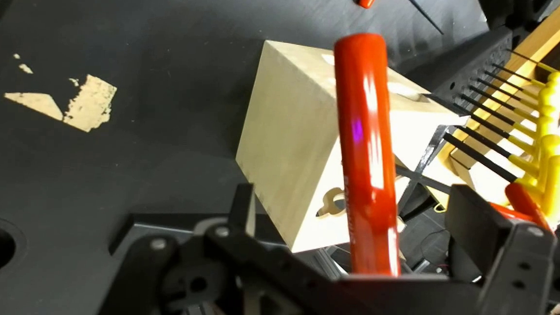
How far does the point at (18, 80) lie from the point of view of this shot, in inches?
about 10.7 in
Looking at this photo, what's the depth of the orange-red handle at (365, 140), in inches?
about 5.0 in
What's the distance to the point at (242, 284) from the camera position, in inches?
about 3.8 in
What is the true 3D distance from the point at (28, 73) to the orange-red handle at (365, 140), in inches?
about 10.6 in
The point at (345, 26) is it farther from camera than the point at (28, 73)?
yes
